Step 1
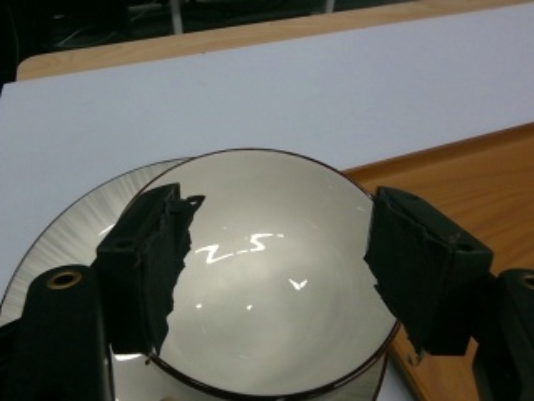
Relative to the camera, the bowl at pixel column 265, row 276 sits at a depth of 20.5 centimetres.
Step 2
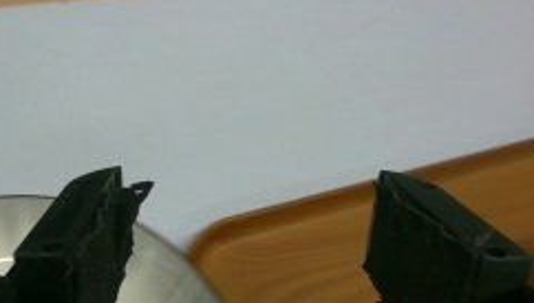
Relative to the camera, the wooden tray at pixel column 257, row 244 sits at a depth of 23.7 centimetres.
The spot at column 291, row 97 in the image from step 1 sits 33.9 centimetres from the camera.
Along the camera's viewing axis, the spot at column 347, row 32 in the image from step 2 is 39.4 centimetres out.
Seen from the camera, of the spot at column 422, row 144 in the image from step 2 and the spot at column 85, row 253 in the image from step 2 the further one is the spot at column 422, row 144 in the image from step 2.
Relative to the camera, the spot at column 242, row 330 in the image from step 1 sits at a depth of 18.6 centimetres.
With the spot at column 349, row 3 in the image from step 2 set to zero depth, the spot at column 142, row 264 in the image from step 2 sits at -23.2 centimetres.
